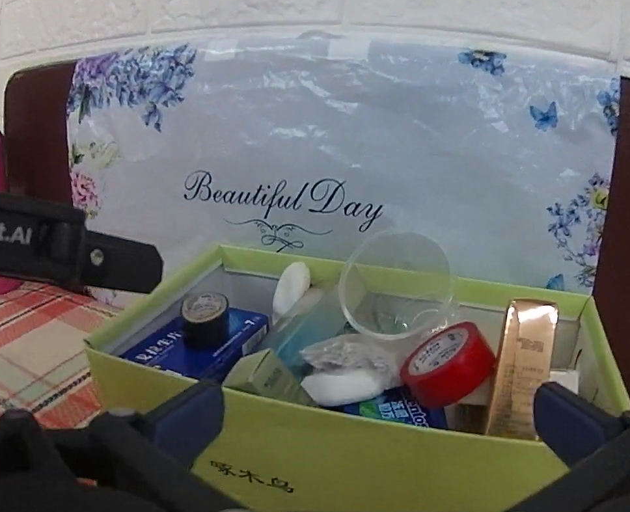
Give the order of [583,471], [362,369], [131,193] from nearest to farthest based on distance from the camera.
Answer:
[583,471]
[362,369]
[131,193]

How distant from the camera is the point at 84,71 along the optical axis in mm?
423

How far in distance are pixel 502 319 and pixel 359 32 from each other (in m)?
0.23

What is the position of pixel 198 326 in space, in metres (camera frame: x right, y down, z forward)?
(-0.069, 0.041, 0.277)

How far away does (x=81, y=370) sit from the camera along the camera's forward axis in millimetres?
359

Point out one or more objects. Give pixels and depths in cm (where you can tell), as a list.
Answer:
- red tape roll [446, 362]: 21.8 cm
- clear plastic cup [396, 287]
- gold carton [526, 365]: 19.2 cm
- black tape roll [205, 315]: 28.4 cm
- green box [376, 463]: 19.3 cm

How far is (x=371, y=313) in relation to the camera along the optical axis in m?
0.33

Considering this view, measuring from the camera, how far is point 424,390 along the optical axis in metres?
0.22

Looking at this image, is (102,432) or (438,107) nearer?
(102,432)

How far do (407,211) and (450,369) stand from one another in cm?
14.3

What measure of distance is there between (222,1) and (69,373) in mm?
330

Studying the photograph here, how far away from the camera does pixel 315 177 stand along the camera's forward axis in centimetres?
35.1

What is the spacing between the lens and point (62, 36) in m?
0.45

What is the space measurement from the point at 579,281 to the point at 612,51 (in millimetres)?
165

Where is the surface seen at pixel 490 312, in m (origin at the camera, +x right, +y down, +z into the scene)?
(0.119, 0.039, 0.314)

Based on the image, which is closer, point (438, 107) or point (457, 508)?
point (457, 508)

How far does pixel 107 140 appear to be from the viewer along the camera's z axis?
1.379ft

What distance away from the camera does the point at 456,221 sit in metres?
0.32
